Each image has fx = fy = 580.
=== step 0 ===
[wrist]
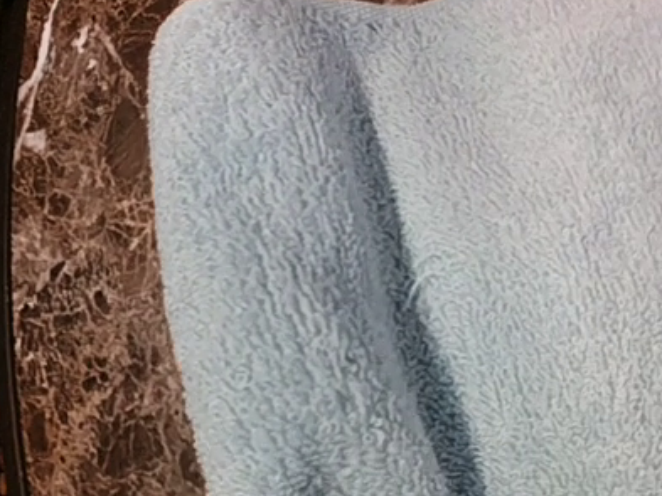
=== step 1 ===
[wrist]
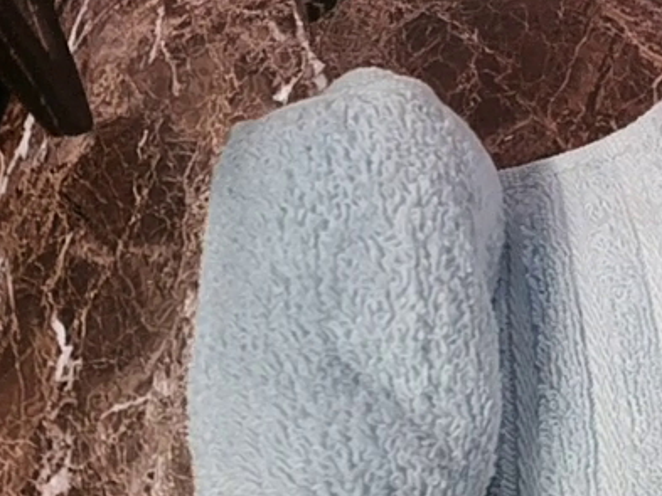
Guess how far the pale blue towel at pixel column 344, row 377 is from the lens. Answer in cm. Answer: 7.8cm.
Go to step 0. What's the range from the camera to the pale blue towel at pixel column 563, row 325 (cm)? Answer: 9.9cm.
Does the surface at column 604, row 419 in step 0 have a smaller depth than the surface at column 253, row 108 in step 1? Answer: Yes.
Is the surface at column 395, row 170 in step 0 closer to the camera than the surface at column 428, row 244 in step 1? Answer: No.
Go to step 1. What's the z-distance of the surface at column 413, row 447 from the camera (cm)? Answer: 7.3cm.
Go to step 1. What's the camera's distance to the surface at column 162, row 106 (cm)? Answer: 22.4cm.
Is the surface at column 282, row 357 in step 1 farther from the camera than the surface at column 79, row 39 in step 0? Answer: No.
